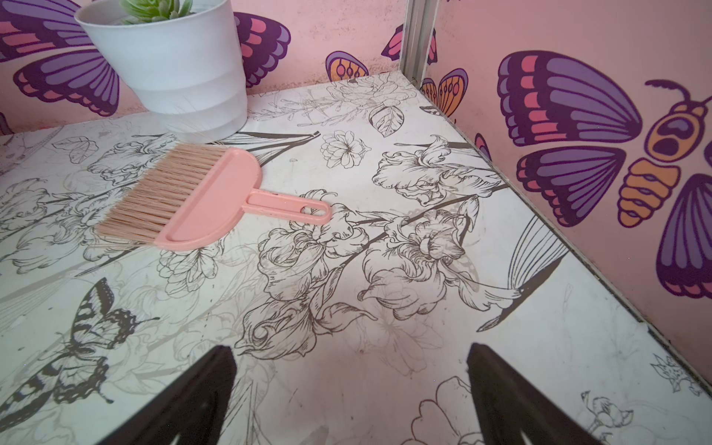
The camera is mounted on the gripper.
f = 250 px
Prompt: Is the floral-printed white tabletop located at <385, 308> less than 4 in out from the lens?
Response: no

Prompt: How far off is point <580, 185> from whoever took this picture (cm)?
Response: 23.4 cm

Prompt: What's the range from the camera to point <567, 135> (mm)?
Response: 236 mm

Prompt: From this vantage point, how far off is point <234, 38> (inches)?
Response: 9.8 in

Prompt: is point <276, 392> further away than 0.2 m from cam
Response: no

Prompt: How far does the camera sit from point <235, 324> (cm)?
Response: 17.1 cm

